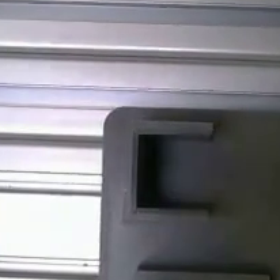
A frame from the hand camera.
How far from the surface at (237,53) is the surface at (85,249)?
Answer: 11.4 centimetres
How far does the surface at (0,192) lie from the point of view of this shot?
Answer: 25.4 centimetres
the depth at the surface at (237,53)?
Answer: 24.7 centimetres
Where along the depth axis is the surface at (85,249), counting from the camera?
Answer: 24.8 centimetres
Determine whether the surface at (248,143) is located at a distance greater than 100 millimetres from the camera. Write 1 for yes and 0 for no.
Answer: 1
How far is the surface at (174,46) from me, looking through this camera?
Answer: 24.9 centimetres
